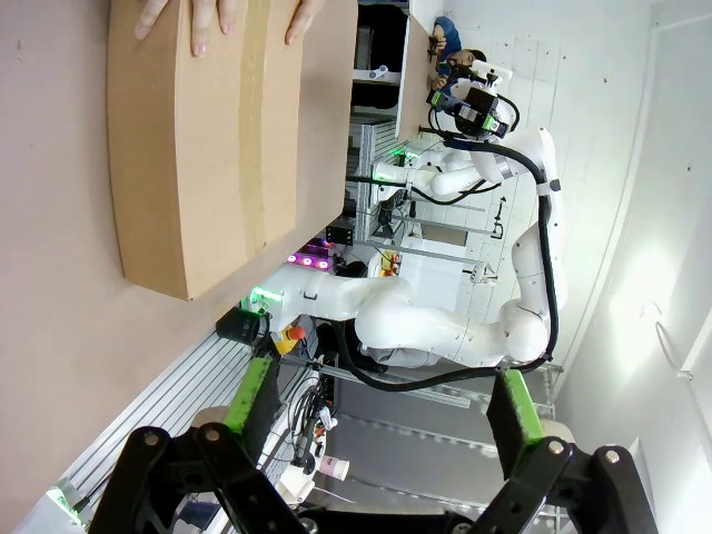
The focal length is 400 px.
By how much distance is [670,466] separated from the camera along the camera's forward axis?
5.505 feet

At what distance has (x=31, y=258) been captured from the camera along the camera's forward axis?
285 mm

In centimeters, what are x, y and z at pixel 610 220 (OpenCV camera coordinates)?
(226.1, -46.2, 308.6)

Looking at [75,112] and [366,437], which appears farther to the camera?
[366,437]

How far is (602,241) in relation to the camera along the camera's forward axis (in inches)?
125.14

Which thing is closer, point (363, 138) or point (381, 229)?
point (363, 138)

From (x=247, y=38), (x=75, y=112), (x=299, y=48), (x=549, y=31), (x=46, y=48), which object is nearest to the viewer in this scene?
(x=46, y=48)

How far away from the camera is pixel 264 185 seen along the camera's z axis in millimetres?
486

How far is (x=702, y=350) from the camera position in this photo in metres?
1.689

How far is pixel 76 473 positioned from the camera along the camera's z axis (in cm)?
48.7

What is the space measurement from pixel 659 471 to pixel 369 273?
7.247 feet

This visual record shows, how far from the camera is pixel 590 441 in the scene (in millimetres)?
2806

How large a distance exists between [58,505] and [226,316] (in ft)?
1.829

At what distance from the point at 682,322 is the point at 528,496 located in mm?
2807

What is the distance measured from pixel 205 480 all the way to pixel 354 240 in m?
1.952

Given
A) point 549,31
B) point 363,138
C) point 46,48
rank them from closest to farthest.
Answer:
1. point 46,48
2. point 363,138
3. point 549,31

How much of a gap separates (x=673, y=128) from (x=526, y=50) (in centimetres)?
134.9

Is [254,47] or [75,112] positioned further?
[254,47]

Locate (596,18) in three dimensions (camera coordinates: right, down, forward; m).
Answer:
(2.014, -2.127, 2.464)

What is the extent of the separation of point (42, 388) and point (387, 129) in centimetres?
195.0

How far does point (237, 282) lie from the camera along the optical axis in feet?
2.221

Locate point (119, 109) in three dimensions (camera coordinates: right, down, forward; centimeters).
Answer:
(-23.0, -15.9, 32.4)

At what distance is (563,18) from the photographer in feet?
8.379
